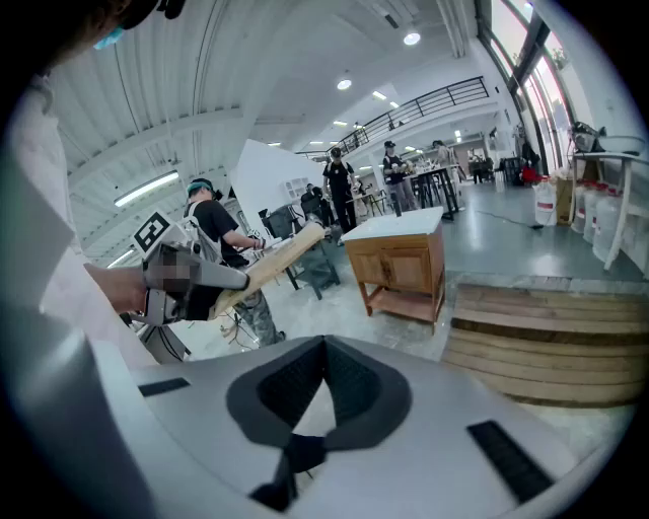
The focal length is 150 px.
closest to cam between the spot at pixel 444,283 and the tube at pixel 280,255? The tube at pixel 280,255.
is the spot at pixel 418,290 further away than 39 cm from cam
Write 1 for yes and 0 for no. 1
Is the camera closer to the spot at pixel 402,233 than to the spot at pixel 305,179? Write 1 for yes and 0 for no. 1
